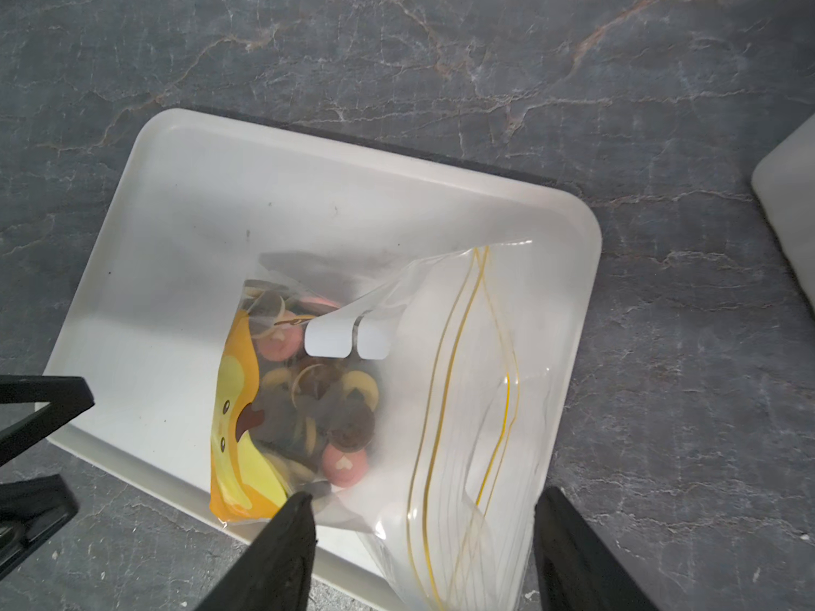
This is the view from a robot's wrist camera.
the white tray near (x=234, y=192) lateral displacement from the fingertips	154 millimetres to the left
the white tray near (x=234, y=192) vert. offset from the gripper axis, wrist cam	37 millimetres up
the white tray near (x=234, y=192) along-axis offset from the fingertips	247 millimetres
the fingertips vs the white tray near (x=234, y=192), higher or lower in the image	lower
